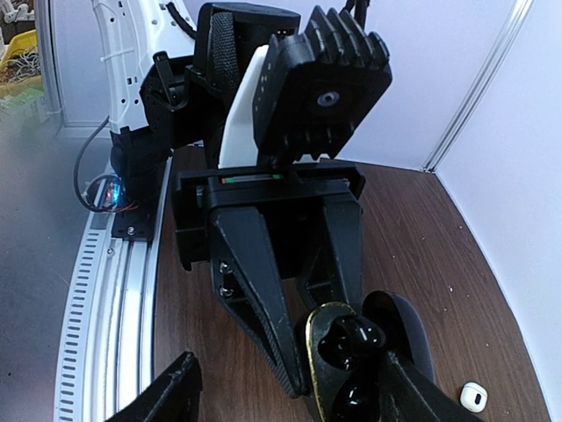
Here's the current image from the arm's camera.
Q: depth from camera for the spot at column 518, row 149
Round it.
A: ~55 cm.
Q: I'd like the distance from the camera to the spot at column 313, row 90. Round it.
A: ~8 cm.
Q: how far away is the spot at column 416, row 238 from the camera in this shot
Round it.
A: ~59 cm.
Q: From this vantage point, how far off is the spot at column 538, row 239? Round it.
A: ~49 cm.
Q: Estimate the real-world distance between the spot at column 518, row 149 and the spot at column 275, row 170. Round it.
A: ~70 cm.
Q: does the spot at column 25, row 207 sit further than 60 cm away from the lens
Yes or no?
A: No.
